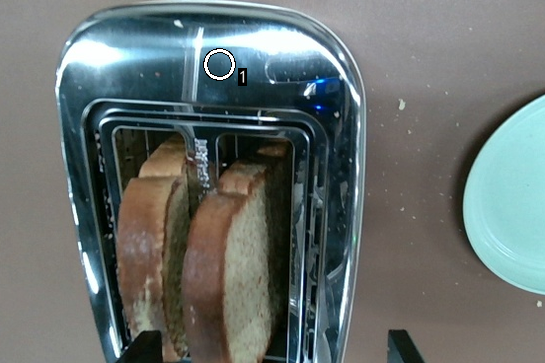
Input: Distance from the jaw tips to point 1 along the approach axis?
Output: 11 mm from the fingertips.
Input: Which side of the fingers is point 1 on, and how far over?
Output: Should be 25 mm to the left.
